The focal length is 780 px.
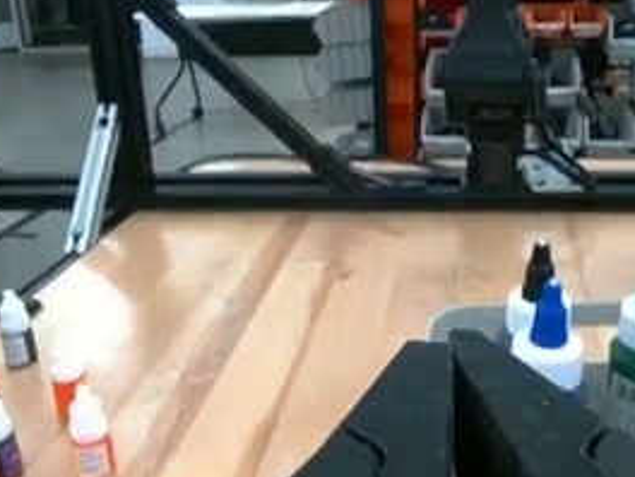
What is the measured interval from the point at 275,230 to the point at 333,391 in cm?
28.6

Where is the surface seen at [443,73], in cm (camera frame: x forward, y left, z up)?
(70.5, -11.6, 15.1)

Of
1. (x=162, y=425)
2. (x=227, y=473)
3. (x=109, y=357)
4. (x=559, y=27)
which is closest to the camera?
(x=227, y=473)

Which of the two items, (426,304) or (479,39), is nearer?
(426,304)

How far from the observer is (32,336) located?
51.9 centimetres

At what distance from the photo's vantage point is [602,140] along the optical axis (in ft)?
7.349

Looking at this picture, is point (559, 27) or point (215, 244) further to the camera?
point (559, 27)

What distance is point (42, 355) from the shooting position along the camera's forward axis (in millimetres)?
528

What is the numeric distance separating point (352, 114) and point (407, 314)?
2511 millimetres

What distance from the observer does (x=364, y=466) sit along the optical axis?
0.220 ft

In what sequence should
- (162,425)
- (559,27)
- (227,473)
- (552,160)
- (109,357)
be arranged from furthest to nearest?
(559,27) → (552,160) → (109,357) → (162,425) → (227,473)

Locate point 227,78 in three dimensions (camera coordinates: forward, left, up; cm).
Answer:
(74.8, 8.4, 15.2)

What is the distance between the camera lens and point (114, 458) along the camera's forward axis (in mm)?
415

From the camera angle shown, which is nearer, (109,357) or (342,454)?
(342,454)

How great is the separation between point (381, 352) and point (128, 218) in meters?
0.373

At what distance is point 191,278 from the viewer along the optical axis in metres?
0.634

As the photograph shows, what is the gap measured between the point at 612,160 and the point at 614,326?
505 millimetres

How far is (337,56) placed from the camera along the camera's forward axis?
289.9 cm

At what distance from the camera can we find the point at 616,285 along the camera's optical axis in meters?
0.564

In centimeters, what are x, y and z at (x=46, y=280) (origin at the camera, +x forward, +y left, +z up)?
(64.9, 21.8, -3.4)

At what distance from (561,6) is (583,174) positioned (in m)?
1.591

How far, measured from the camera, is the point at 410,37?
2.552 meters

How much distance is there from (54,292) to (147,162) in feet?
0.695
